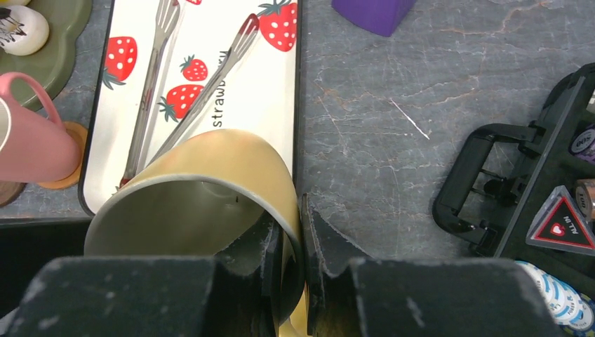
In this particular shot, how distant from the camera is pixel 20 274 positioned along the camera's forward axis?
0.384 ft

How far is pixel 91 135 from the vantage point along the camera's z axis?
380 mm

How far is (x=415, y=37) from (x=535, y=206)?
243mm

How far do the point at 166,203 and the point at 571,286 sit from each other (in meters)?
0.358

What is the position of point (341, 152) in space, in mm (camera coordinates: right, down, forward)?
(55, -21, 368)

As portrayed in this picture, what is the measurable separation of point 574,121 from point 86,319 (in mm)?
413

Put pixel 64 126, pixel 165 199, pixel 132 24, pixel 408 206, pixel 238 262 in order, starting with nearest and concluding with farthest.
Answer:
pixel 238 262 < pixel 165 199 < pixel 408 206 < pixel 64 126 < pixel 132 24

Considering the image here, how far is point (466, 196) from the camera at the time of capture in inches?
12.84

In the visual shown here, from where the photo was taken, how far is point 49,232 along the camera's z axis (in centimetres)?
12.6

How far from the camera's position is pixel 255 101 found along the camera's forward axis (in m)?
0.385

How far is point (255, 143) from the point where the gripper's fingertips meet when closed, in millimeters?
35

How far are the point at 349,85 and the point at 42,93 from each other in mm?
363

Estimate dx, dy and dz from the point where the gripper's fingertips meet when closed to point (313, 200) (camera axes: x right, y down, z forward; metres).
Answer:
(0.023, 0.020, 0.209)

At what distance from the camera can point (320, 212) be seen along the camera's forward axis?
35.4 centimetres

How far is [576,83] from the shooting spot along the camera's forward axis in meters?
0.316

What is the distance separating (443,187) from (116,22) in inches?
18.83

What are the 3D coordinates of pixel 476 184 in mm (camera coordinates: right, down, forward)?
(205, 18, 344)

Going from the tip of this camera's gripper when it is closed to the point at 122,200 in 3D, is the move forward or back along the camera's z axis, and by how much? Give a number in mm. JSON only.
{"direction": "back", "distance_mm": 39}

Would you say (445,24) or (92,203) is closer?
(92,203)

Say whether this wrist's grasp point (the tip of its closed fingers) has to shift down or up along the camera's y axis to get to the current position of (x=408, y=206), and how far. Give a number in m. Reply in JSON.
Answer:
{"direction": "down", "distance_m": 0.026}

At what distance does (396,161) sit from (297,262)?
278mm

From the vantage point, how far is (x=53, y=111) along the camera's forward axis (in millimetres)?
360

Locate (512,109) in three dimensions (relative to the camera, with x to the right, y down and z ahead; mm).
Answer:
(262, -73, 364)

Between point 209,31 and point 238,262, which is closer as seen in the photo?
point 238,262

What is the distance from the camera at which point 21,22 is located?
1.310 feet

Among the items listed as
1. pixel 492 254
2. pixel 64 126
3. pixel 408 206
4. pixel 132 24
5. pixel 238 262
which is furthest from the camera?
pixel 132 24

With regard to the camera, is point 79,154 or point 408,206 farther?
point 79,154
